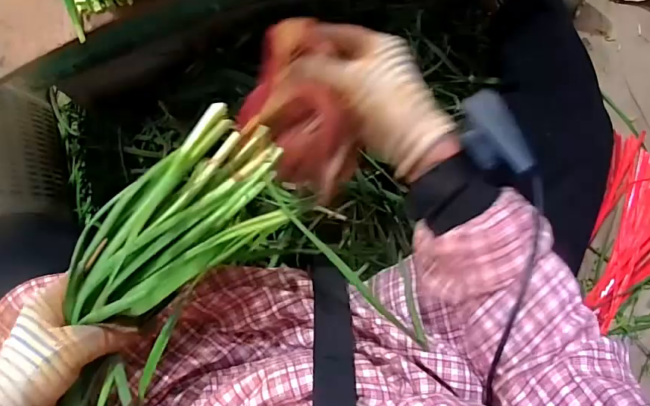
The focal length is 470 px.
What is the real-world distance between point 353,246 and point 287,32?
324 millimetres

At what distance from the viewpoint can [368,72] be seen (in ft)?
1.12

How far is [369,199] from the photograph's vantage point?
0.57 meters

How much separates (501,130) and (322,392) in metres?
0.23

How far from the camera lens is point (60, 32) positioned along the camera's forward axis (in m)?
0.35

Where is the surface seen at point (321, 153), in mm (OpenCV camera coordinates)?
(-2, -39, 374)

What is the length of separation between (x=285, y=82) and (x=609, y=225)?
0.64m

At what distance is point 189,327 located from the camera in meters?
0.41

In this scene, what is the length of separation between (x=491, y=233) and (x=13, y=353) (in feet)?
1.10

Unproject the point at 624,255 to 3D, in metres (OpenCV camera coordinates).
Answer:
(0.539, 0.070, 0.699)

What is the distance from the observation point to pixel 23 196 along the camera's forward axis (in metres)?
0.57

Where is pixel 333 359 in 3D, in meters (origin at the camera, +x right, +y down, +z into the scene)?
(0.009, 0.118, 0.341)

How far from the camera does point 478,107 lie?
0.33 meters

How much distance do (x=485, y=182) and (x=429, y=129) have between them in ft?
0.18

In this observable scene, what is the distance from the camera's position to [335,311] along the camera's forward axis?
384 millimetres

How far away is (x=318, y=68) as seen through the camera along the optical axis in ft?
1.18

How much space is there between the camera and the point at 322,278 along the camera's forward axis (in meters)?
0.42

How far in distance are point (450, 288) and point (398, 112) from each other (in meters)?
0.13
